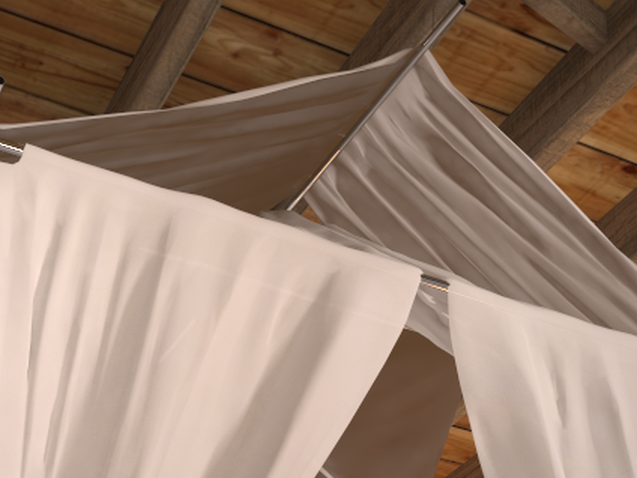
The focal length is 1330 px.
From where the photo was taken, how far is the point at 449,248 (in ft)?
10.4

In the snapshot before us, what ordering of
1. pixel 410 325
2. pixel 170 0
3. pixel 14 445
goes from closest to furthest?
1. pixel 14 445
2. pixel 410 325
3. pixel 170 0

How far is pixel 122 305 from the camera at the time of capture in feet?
7.35

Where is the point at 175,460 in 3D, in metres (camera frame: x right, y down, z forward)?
(-0.23, 0.36, 2.12)

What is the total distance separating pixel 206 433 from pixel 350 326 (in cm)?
35

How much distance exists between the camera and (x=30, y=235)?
2.20 meters

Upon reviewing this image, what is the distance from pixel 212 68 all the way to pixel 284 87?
5.33 feet

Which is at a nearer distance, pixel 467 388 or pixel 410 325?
pixel 467 388

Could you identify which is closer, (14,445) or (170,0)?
(14,445)

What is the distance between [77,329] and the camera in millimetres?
2188

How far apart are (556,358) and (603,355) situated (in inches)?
4.0

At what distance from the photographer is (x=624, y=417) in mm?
2575

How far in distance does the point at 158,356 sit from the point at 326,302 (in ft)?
1.20

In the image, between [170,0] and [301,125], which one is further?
[170,0]

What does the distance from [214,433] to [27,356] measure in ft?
1.11

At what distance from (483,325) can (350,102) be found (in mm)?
669

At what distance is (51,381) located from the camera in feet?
7.01

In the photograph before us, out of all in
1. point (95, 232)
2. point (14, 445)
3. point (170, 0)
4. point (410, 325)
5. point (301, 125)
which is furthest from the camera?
point (170, 0)

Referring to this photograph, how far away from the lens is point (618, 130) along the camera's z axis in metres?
4.39

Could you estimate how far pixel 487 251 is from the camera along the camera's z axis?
3.11m

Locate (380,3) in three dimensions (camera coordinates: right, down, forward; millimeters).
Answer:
(182, -690, 3980)

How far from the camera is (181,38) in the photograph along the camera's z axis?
375 cm

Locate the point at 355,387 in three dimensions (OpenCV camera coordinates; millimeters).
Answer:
(68, 268, 2384)
